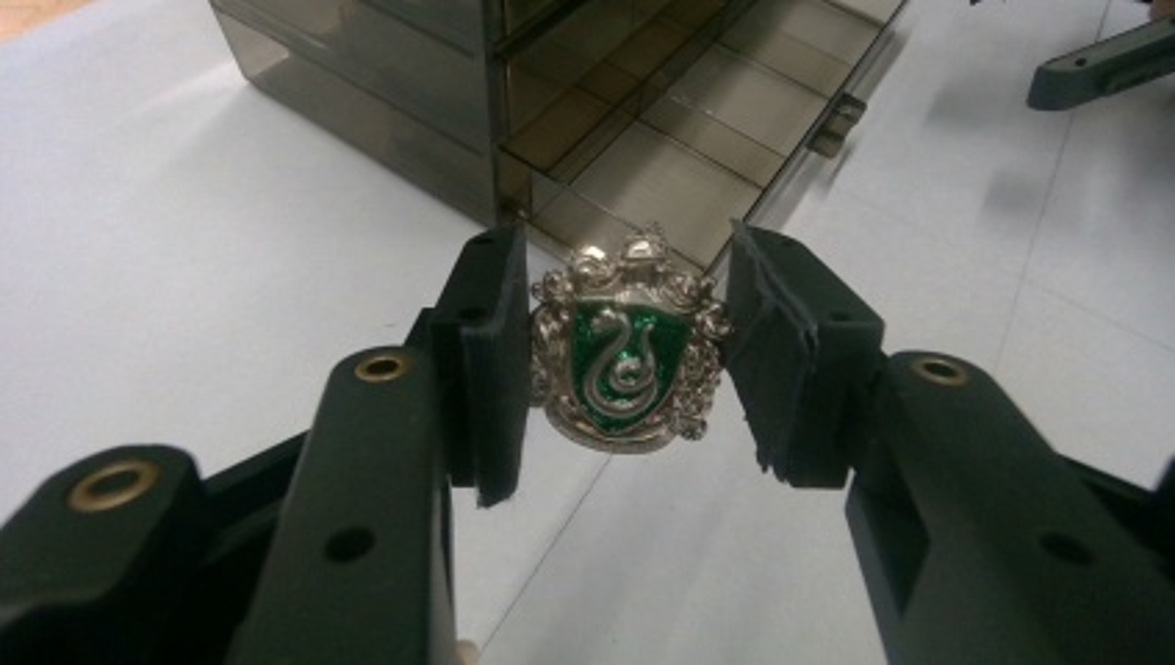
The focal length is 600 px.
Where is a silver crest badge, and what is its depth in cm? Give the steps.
Pixel: (627, 344)
Opposite edges: (533, 340), (721, 340)
Apparent size = 721 - 533 = 188 px
Real size ~ 3.0 cm
Depth = focal length * real size / apparent size = 600 * 3.0 / 188 = 9.6 cm
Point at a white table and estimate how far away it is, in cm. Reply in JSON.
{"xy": [195, 236], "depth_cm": 20.5}
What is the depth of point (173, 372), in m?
0.179
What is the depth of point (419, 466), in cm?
6.2
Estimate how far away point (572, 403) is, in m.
0.097
